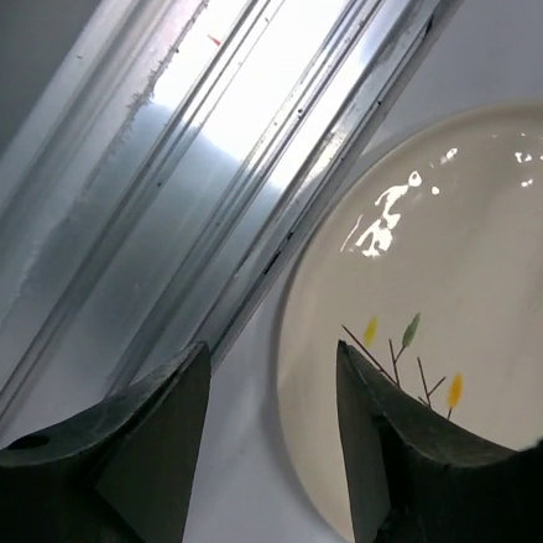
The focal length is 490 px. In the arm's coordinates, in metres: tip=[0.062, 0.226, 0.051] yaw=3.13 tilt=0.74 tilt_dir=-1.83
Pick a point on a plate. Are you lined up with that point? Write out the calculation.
Plate: pixel (494, 262)
Spot straight below the gripper: (252, 322)
Offset right in the image ≈ 0.106 m
Offset up in the image ≈ 0.022 m
Image right, in the arm's axes = (cos(yaw), sin(yaw)) = (cos(3.13), sin(3.13)) = (-1.000, 0.012)
Image up, in the arm's axes = (-sin(yaw), cos(yaw)) = (-0.012, -1.000)
Move = offset right · image right + offset up · image up = 0.106 · (-1.000, 0.012) + 0.022 · (-0.012, -1.000) = (-0.106, -0.021) m
Target = tip + move = (0.062, 0.226) + (-0.106, -0.021) = (-0.044, 0.205) m
Length of the move = √((-0.106)² + (-0.021)²) = 0.108 m
Lined up (within 0.02 m)? 0.108 ≥ 0.02, so no
